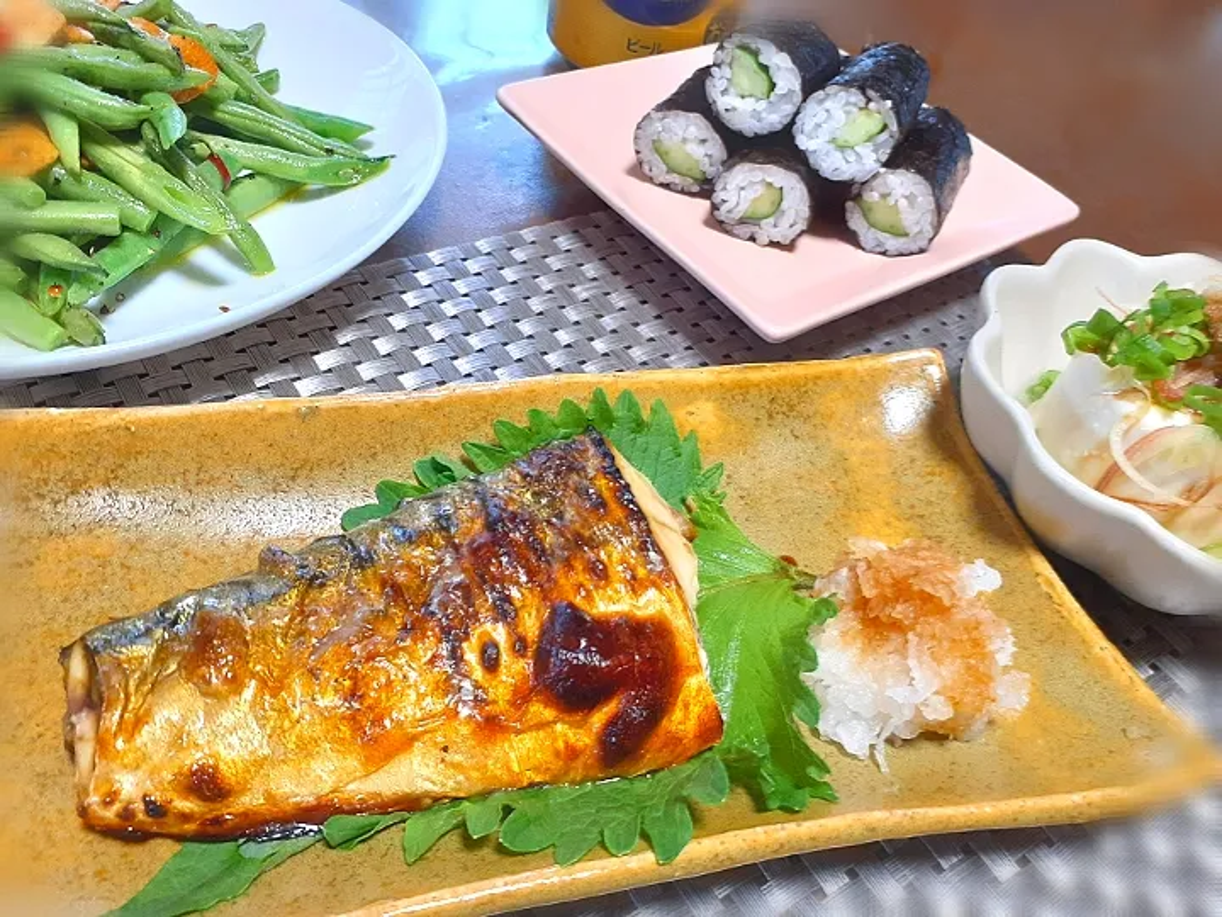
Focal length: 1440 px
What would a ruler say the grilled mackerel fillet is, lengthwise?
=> 13.5 cm
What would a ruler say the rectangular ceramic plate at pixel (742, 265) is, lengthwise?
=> 18.7 cm
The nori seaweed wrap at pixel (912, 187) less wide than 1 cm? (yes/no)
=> no
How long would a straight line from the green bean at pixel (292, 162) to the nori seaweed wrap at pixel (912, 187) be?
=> 18.9 cm
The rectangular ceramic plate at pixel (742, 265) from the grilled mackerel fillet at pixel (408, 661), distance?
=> 19.3 cm
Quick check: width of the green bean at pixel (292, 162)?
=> 0.8 cm
